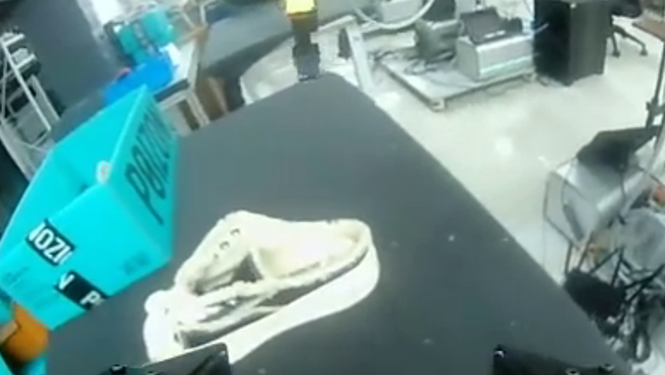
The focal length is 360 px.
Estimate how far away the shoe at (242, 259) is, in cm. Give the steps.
Actual size ≈ 12.4 cm
Edge pixels: (223, 219), (278, 334)
Size in the image = √((278 − 223)² + (334 − 219)²) = 127 px
Distance from the camera = focal length × actual size ÷ size in the image = 360 × 12.4 ÷ 127 = 35.1 cm
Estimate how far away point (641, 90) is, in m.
1.68
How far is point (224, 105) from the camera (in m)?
1.42
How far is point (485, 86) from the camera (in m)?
1.89
